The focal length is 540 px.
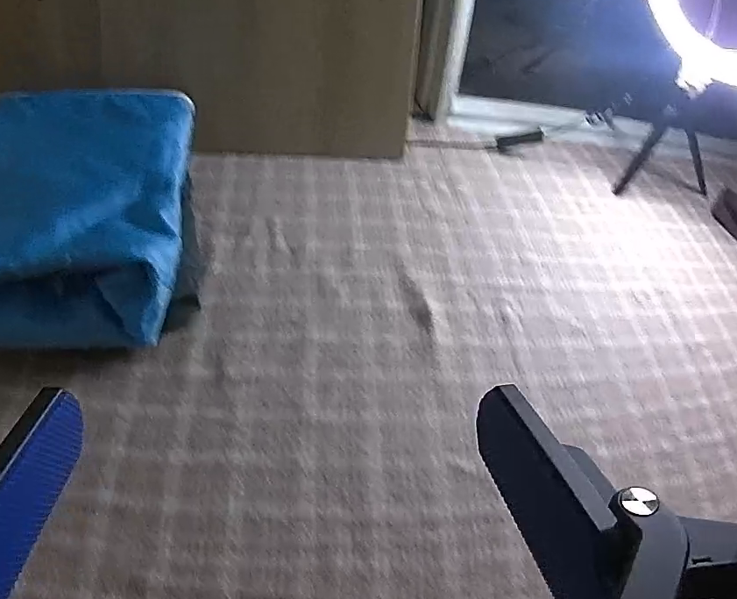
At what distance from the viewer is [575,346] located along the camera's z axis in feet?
1.576

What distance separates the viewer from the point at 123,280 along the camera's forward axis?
0.345m

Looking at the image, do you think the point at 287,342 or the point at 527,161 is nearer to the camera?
the point at 287,342

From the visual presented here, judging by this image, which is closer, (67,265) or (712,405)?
(67,265)

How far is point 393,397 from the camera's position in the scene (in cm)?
41.8

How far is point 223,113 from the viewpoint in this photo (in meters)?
0.594

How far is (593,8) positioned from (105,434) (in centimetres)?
83.1

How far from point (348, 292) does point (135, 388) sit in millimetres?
206

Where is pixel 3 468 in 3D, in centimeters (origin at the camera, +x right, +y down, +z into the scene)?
(-5.9, 3.1, 7.2)

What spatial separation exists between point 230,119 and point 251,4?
0.465 feet

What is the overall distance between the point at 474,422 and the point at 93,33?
57.8cm

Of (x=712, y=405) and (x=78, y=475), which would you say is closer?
(x=78, y=475)

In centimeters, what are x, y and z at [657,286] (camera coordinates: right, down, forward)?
(33.6, -0.6, 55.9)

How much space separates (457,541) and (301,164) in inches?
17.94

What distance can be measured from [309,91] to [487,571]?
1.721 ft

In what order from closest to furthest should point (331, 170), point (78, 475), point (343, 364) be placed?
point (78, 475)
point (343, 364)
point (331, 170)

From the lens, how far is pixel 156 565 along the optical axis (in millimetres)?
296

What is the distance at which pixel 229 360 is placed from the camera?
417 mm

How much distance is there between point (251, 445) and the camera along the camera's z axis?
1.216ft

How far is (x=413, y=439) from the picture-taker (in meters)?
0.394

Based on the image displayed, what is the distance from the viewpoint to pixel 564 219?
2.041 ft

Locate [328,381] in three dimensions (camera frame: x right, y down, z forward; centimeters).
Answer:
(-3.1, 6.4, 42.0)

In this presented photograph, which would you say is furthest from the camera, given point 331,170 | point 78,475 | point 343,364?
point 331,170
